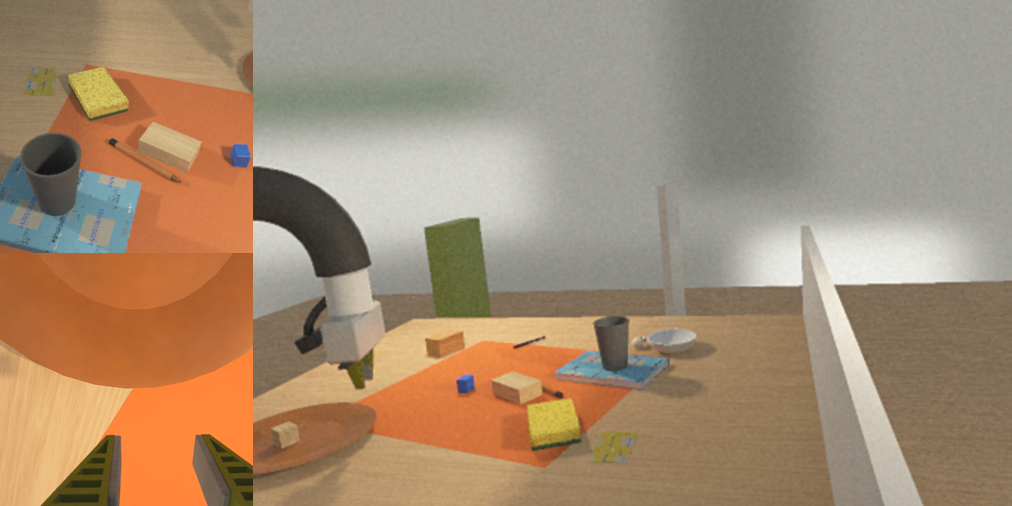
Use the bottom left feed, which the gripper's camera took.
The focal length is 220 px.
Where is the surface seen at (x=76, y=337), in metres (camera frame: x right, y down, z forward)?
(-0.032, -0.027, 0.143)

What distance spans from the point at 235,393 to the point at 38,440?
16.3cm

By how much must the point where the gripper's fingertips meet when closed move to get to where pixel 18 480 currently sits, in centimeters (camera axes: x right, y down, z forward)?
(-10.8, 6.2, 11.4)

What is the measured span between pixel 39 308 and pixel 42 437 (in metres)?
0.10

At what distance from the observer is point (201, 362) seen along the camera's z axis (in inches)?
5.77

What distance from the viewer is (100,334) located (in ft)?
0.47

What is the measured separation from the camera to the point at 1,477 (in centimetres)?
19.8

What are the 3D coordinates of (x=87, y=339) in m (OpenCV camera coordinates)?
(-0.025, -0.026, 0.144)

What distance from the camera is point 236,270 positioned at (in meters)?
0.13

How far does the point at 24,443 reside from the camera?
18.6cm

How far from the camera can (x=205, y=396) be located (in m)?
0.17

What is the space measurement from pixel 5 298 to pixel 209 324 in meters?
0.13

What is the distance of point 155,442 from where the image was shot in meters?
0.19

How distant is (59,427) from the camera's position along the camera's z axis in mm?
180

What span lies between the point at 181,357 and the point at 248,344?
0.04 m

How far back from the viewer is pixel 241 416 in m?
0.18

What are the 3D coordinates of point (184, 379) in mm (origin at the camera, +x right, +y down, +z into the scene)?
(40, 0, 150)

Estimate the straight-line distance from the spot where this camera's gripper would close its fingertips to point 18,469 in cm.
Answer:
16.0

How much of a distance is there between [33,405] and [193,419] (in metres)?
0.13

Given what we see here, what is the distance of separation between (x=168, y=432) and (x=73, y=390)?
85 mm
